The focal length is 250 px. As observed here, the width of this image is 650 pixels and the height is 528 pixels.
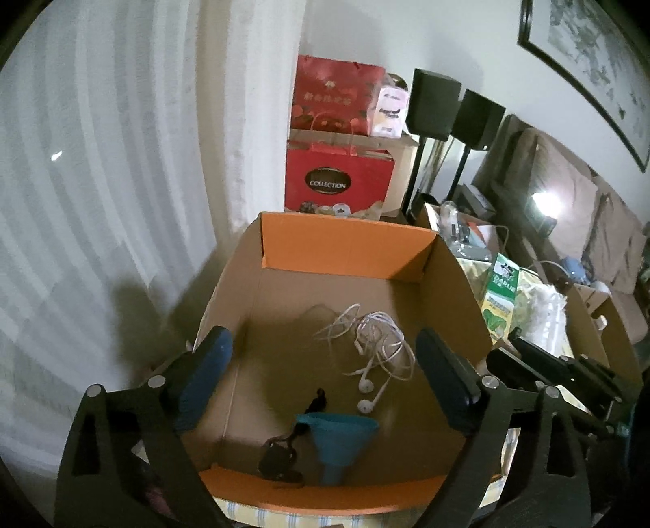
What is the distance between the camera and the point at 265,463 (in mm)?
170

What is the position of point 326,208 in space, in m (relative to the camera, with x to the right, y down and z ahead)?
(0.008, -0.145, 0.685)

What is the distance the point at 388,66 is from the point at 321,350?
105.1cm

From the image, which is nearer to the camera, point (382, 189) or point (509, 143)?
point (382, 189)

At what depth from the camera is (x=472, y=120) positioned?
0.716 metres

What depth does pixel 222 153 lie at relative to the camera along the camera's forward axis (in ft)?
0.894

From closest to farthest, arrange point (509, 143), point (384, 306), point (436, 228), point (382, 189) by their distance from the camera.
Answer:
point (384, 306) < point (382, 189) < point (436, 228) < point (509, 143)

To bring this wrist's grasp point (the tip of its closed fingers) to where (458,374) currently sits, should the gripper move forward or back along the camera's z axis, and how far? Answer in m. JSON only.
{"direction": "back", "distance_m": 0.058}

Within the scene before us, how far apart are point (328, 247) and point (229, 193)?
152 mm

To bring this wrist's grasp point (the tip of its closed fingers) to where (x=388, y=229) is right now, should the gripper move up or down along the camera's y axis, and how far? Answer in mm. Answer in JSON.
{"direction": "up", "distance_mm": 74}

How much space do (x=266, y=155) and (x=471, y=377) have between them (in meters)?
0.449

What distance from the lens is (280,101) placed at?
1.258 feet

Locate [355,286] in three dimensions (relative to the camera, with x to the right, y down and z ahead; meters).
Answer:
(0.045, 0.035, 0.350)

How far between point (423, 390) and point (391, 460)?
9.0 cm

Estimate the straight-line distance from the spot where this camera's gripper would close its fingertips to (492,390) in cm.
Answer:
9.0

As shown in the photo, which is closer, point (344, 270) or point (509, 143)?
point (344, 270)

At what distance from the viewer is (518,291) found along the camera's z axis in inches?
14.90

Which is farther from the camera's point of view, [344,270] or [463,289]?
[344,270]

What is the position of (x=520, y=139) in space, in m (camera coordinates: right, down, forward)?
(0.900, -0.556, 0.772)

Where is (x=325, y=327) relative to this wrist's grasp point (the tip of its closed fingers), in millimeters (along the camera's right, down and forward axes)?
(3, 47, 166)

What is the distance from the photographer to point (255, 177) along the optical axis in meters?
0.331

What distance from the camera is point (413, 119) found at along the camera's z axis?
2.199 ft

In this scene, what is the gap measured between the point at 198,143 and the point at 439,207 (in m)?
0.768

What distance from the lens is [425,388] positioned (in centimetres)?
24.6

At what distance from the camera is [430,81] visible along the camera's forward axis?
0.559 metres

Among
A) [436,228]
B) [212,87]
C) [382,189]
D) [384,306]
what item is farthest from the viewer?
[436,228]

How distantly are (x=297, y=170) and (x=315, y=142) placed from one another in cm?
9.4
